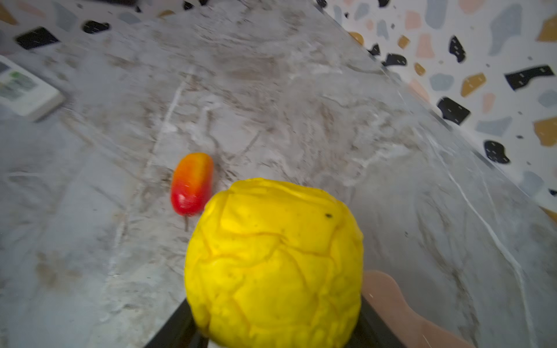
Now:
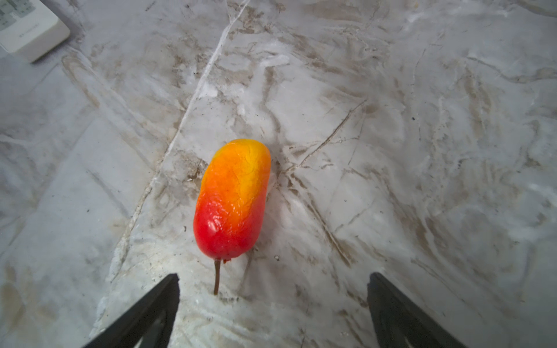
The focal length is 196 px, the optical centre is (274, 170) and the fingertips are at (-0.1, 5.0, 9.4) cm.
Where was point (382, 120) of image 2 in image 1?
[277, 134]
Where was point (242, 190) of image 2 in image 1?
[196, 175]
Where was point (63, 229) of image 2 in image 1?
[78, 223]
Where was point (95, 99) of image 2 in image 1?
[90, 140]
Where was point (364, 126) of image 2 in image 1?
[267, 139]
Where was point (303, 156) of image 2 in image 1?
[233, 159]
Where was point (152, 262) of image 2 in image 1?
[143, 231]
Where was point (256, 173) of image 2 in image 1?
[204, 167]
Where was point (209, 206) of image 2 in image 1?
[179, 186]
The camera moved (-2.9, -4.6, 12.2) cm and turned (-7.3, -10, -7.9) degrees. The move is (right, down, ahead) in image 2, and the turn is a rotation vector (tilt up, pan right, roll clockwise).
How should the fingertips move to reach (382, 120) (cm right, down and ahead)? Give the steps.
Match in image 1: (277, 134)
Lens distortion: small
Without the rotation = (277, 134) rotated by (7.3, 10, 7.9) degrees = (319, 110)
Shift in x = 319 - 382 = -63 px
Pixels from centre = 319 - 274 = 45 px
Depth = (focal length * move right - pixels from centre * move ahead) / shift = (196 * (-2.9) - 45 * 12.2) / (-63) = (-568.4 - 549) / (-63) = -1117.4 / (-63) = 17.7 cm
Right of the camera: about 9.7 cm
Down from the camera: about -4.3 cm
Offset = (right, down, depth) - fingertips = (9.7, -4.3, 17.7) - (-0.1, 5.0, 9.4) = (9.8, -9.3, 8.3) cm
If I closed now, would that point be between the fingertips? no
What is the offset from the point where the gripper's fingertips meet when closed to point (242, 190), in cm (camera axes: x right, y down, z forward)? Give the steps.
Match in image 1: (196, 175)
Lens distortion: small
Without the rotation = (196, 175) rotated by (7.3, 10, 7.9) degrees = (235, 142)
Shift in y = 142 - 190 = -48 px
Pixels from centre = 142 - 170 = -28 px
Depth = (focal length * move down - pixels from centre * move ahead) / shift = (196 * (-4.6) - (-28) * 12.2) / (-48) = (-901.6 - (-341.6)) / (-48) = -560 / (-48) = 11.7 cm
Right of the camera = (x - centre x) * depth / focal length = (242 - 274) * 11.7 / 196 = -1.9 cm
Down from the camera = (y - centre y) * depth / focal length = (190 - 170) * 11.7 / 196 = 1.2 cm
Offset = (right, down, depth) - fingertips = (-1.9, 1.2, 11.7) - (-0.1, 5.0, 9.4) = (-1.8, -3.8, 2.3) cm
If I closed now, would that point be between the fingertips? no
